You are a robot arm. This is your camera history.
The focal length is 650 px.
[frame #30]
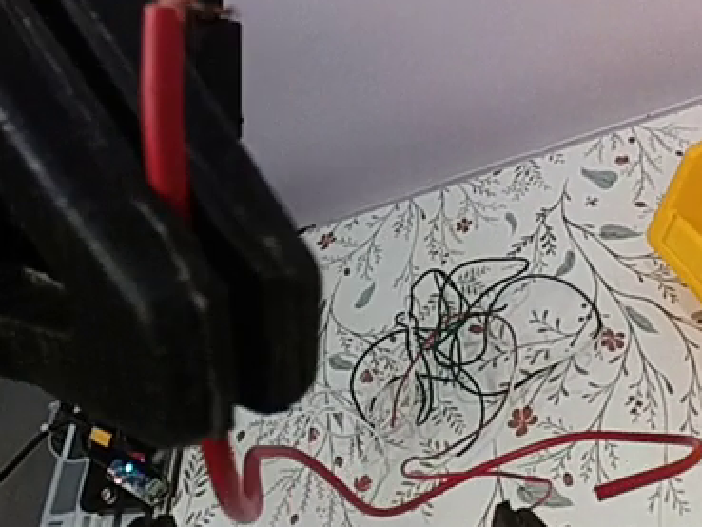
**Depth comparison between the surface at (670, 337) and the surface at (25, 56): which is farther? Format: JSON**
{"answer": "surface at (670, 337)"}

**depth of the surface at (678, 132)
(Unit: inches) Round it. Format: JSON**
{"answer_in": 18}

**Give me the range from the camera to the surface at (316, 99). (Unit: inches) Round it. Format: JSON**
{"answer_in": 22}

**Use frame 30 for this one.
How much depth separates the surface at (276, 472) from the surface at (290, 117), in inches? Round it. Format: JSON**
{"answer_in": 6}

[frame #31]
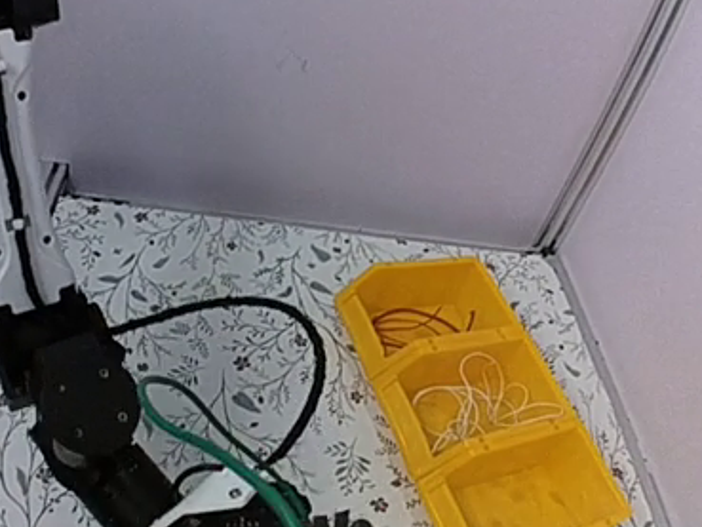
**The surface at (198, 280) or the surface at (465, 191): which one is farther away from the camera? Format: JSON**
{"answer": "surface at (465, 191)"}

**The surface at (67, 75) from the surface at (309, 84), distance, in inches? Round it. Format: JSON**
{"answer_in": 12}

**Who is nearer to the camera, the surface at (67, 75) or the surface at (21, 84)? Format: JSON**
{"answer": "surface at (21, 84)"}

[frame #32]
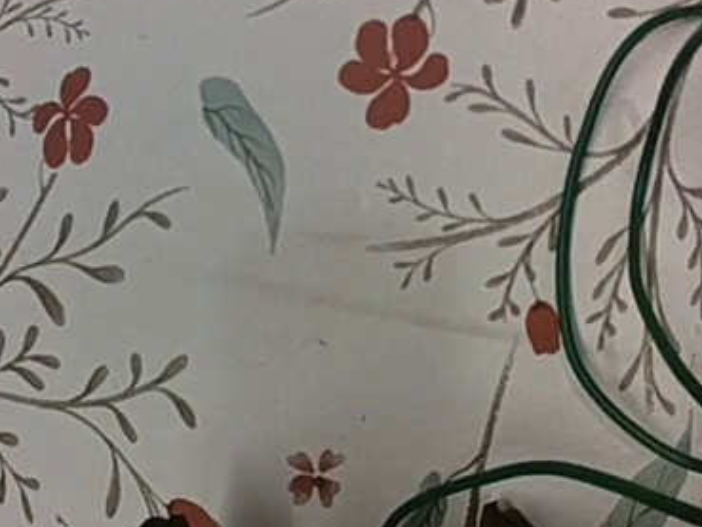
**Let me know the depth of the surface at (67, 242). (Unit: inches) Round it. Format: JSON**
{"answer_in": 5}

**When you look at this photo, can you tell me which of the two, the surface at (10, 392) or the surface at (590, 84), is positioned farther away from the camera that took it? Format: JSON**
{"answer": "surface at (10, 392)"}

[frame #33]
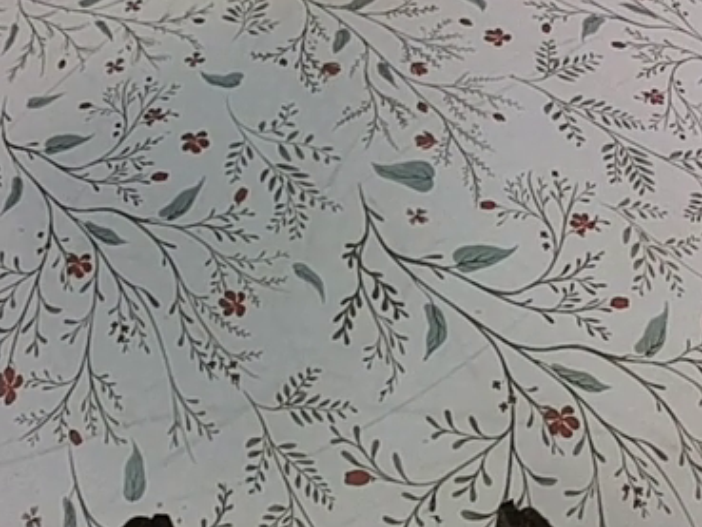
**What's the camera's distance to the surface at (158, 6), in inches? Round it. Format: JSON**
{"answer_in": 16}

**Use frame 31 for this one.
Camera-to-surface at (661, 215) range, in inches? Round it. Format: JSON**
{"answer_in": 30}

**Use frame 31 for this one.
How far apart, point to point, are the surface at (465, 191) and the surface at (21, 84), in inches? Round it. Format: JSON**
{"answer_in": 27}

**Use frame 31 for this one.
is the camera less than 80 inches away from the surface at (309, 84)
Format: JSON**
{"answer": true}

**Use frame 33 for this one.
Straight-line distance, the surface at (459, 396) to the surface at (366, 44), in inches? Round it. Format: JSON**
{"answer_in": 9}

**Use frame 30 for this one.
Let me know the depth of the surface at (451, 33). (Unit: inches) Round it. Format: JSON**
{"answer_in": 20}

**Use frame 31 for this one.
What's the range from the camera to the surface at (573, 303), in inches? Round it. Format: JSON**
{"answer_in": 36}

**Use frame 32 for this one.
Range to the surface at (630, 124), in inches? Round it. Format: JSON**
{"answer_in": 4}

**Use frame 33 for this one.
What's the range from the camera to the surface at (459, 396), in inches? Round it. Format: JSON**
{"answer_in": 11}

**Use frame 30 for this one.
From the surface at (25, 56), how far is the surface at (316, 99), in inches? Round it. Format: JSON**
{"answer_in": 20}

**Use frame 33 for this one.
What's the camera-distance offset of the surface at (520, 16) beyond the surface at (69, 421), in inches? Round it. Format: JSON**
{"answer_in": 5}

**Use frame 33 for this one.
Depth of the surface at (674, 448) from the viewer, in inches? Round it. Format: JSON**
{"answer_in": 11}

